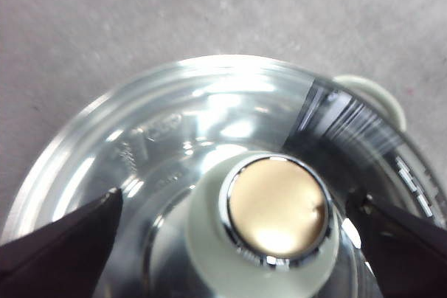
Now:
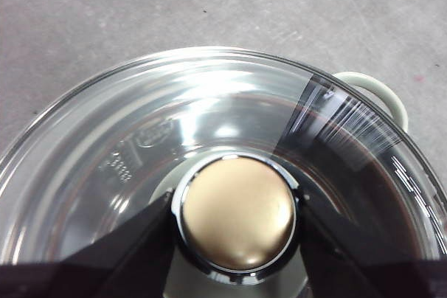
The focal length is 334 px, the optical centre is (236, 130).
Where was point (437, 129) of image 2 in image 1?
[427, 139]
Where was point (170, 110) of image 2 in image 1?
[184, 100]
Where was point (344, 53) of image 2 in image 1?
[339, 64]
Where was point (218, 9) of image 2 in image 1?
[220, 19]
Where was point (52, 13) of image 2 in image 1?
[57, 14]
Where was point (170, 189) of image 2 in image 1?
moved
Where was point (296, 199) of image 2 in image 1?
on the gripper
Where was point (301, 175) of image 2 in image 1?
hidden
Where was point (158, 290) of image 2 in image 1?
on the gripper
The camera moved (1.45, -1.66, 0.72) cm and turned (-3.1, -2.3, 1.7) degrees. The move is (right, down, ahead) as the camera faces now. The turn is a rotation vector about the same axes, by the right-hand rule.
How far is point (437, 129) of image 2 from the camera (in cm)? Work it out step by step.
Same point in image 1: (427, 139)
Lens distortion: small
With the camera's turn undone = (427, 139) rotated by (3.1, 2.3, -1.7) degrees = (445, 115)
Shift in y = 115 - 129 = -14 px
Pixels from centre = 115 - 130 = -15 px
Depth = (focal length × move down - pixels from centre × move ahead) / shift = (334 × (-1.66) - (-15) × 0.72) / (-14) = (-554.44 - (-10.8)) / (-14) = -543.64 / (-14) = 38.8 cm
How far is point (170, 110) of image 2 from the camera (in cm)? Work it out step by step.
Same point in image 1: (184, 100)
Lens distortion: small
With the camera's turn undone = (184, 100) rotated by (3.1, 2.3, -1.7) degrees = (196, 83)
Shift in y = 83 - 110 = -27 px
Pixels from centre = 83 - 130 = -47 px
Depth = (focal length × move down - pixels from centre × move ahead) / shift = (334 × (-1.66) - (-47) × 0.72) / (-27) = (-554.44 - (-33.84)) / (-27) = -520.6 / (-27) = 19.3 cm
